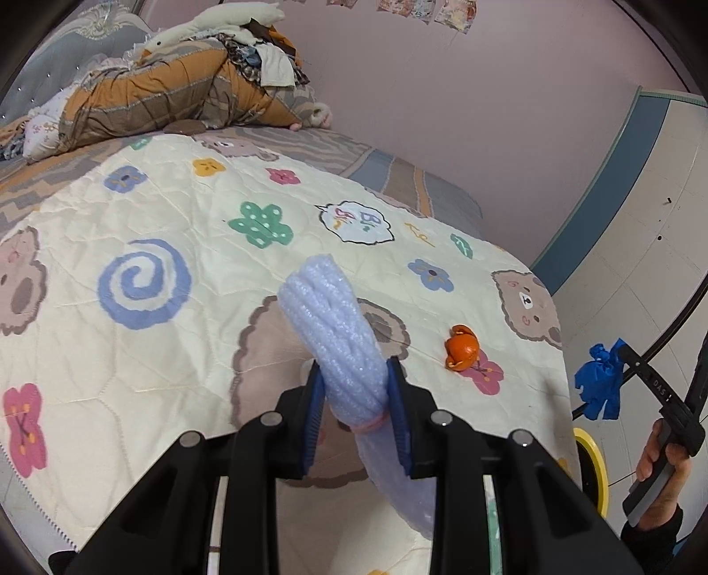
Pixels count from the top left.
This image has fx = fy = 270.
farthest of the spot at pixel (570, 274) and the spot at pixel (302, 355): the spot at pixel (570, 274)
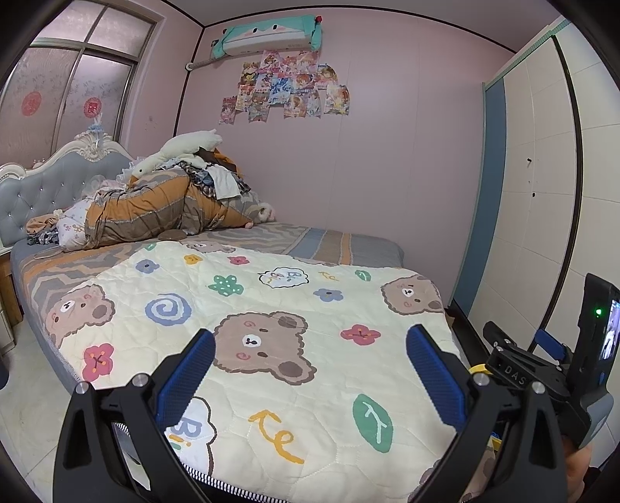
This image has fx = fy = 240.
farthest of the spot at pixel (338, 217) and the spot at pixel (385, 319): the spot at pixel (338, 217)
